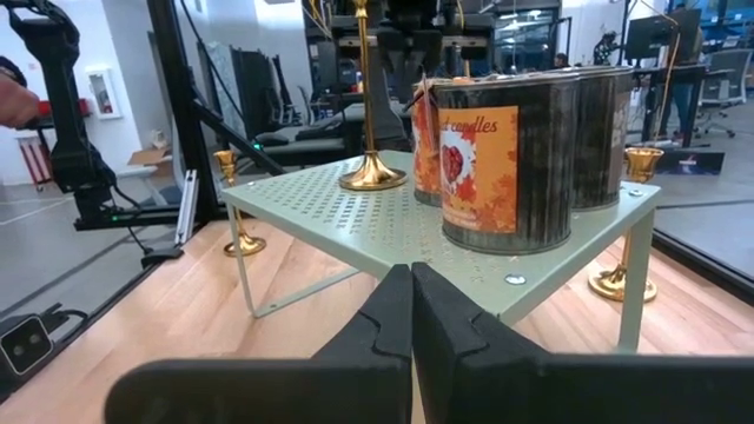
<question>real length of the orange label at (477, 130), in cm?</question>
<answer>~5.8 centimetres.</answer>
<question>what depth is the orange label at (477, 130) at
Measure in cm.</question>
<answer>~17.0 centimetres.</answer>
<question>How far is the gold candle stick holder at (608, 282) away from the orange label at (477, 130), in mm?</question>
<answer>~366 millimetres.</answer>
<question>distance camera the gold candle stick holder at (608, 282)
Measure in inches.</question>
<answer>~17.2 inches.</answer>
